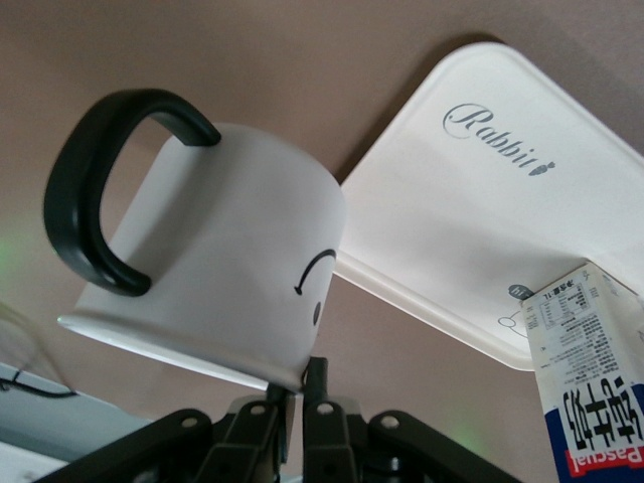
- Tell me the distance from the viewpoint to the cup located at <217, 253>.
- 12.2 cm.
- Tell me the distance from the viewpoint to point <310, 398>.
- 12.7 cm.
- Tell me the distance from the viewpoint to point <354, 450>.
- 10.8 cm.
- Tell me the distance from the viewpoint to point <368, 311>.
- 41.3 cm.
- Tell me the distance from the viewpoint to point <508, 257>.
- 33.7 cm.
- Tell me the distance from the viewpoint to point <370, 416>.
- 56.9 cm.
